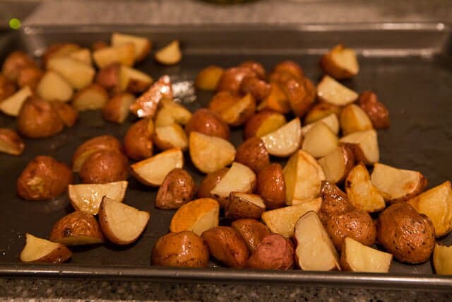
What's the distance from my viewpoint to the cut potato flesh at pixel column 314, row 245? 0.462 metres
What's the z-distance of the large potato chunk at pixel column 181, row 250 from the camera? 0.462 metres
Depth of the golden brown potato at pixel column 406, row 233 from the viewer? 0.470 metres
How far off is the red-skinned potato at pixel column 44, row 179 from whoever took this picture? 0.534 metres
